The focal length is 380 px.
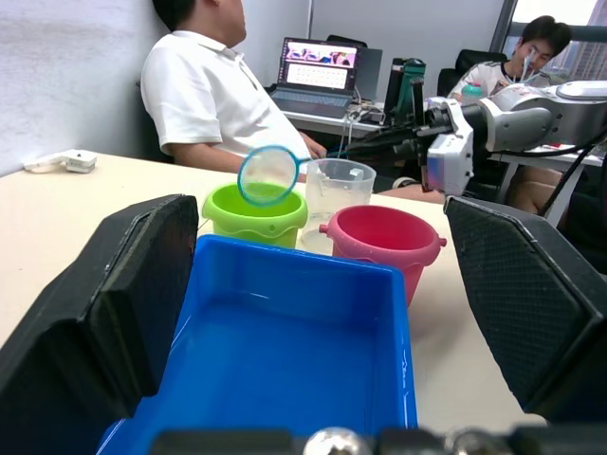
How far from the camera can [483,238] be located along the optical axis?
8.1cm

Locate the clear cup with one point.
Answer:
(334, 194)

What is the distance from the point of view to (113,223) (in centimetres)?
7.0

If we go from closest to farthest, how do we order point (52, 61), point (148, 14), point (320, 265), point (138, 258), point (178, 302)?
point (138, 258), point (178, 302), point (320, 265), point (52, 61), point (148, 14)

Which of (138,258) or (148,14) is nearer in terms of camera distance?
(138,258)

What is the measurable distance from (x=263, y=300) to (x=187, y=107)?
0.668 m

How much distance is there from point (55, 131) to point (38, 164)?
100 millimetres

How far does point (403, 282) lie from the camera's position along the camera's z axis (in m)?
0.302

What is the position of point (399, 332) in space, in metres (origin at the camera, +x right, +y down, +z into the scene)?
(0.065, 0.070, 0.249)

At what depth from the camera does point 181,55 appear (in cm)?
88.5

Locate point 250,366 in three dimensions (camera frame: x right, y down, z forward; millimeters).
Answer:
(-41, 109, 291)

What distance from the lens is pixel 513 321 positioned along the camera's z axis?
70 millimetres

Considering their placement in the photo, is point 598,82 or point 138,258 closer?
point 138,258

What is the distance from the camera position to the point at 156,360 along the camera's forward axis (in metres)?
0.070

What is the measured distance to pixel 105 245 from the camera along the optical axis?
0.213 feet

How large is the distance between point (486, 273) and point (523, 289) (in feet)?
0.040

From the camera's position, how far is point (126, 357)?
6.4 centimetres

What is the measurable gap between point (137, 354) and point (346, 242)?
289mm
